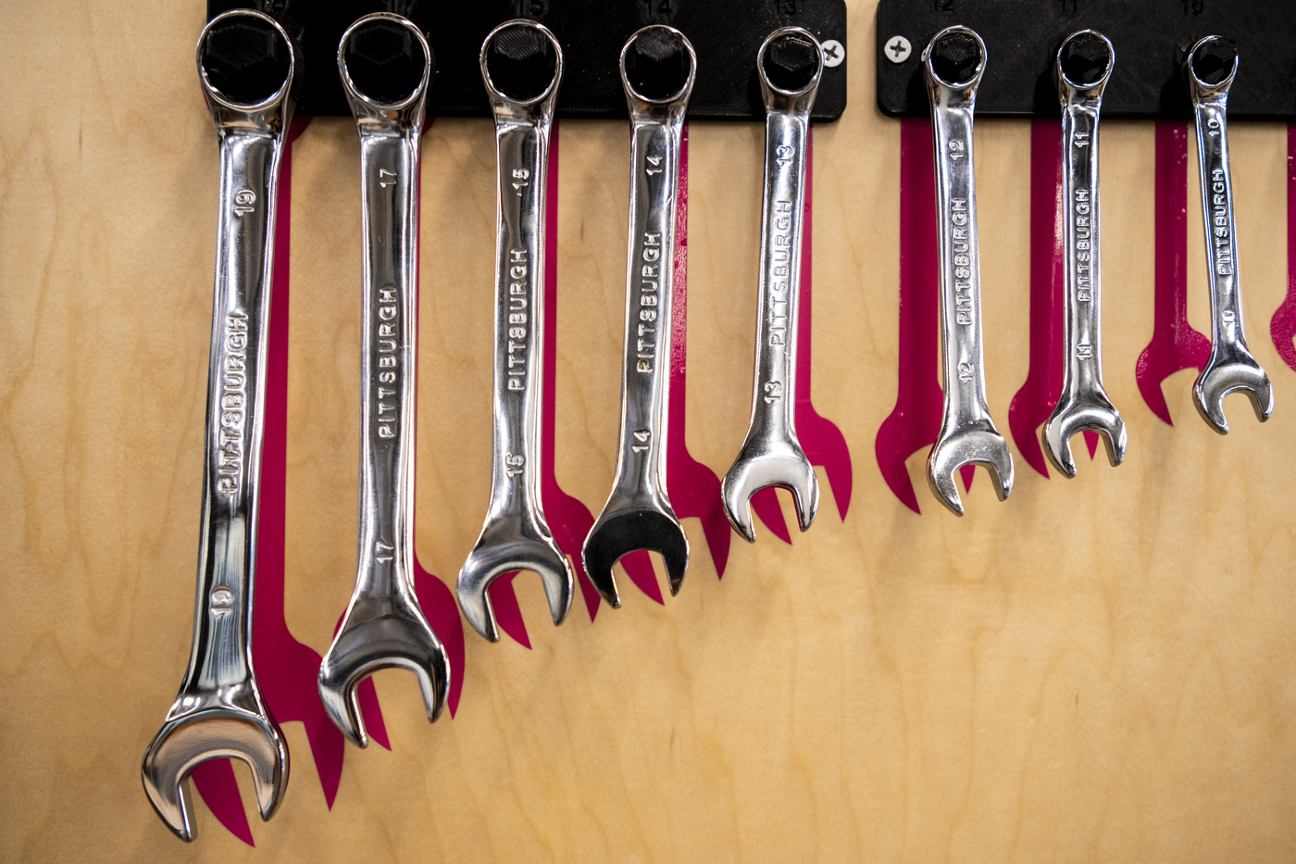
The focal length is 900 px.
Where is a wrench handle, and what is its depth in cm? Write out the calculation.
Position in the image: (235, 410)
Edge pixels: (219, 686), (250, 130)
Apparent size = √((250 - 219)² + (686 - 130)²) = 557 px
Actual size ≈ 16.3 cm
Distance from the camera = focal length × actual size / apparent size = 900 × 16.3 / 557 = 26.3 cm
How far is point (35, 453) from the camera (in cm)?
28.3
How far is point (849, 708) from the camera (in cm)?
29.7
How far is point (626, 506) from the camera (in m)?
0.28
